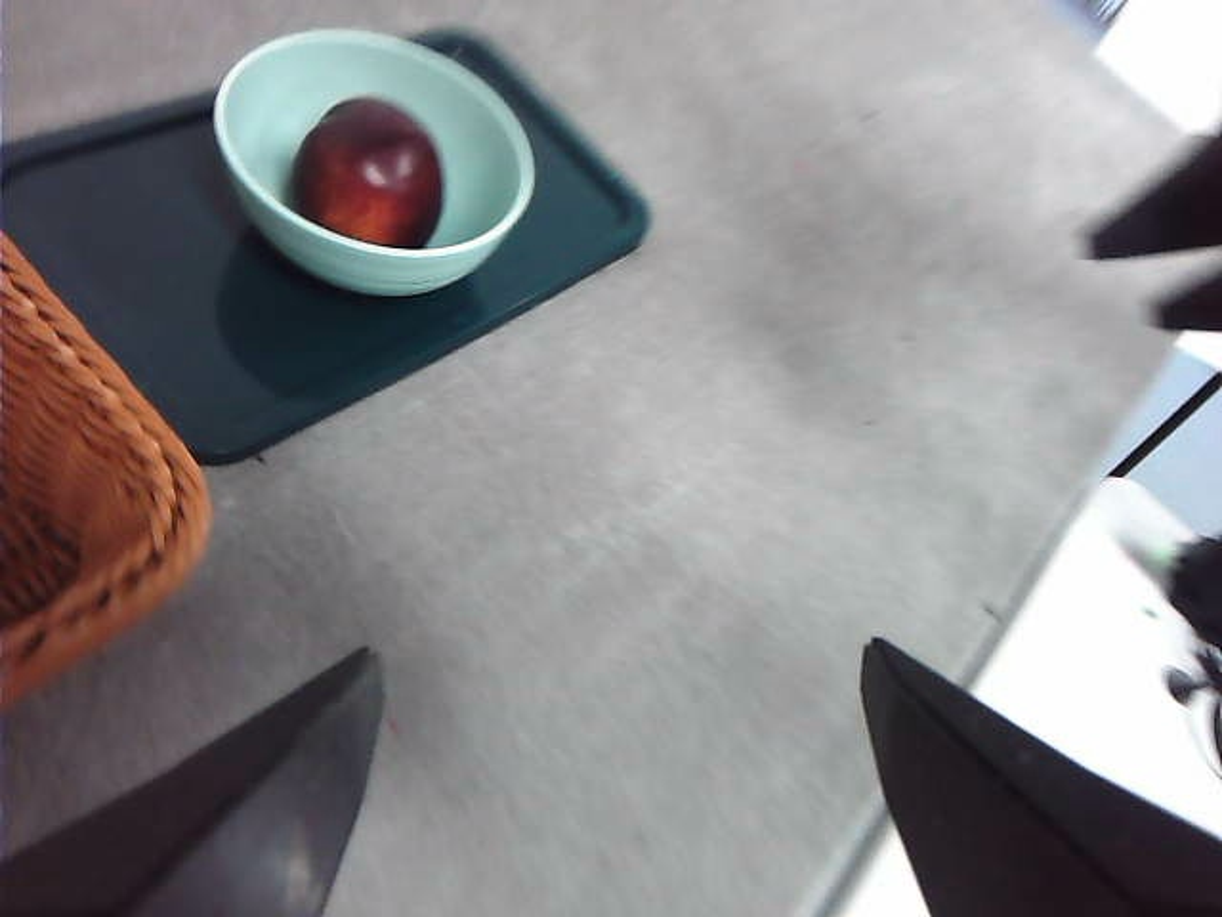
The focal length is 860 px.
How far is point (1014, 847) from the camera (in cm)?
8.2
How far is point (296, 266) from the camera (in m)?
0.37
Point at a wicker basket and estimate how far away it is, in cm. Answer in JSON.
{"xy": [104, 495], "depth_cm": 26.0}
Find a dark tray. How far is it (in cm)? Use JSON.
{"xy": [243, 348], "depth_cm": 34.0}
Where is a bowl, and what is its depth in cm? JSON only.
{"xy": [281, 86], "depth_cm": 36.4}
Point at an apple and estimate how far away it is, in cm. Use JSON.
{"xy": [367, 167], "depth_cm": 33.6}
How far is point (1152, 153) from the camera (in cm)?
73.2
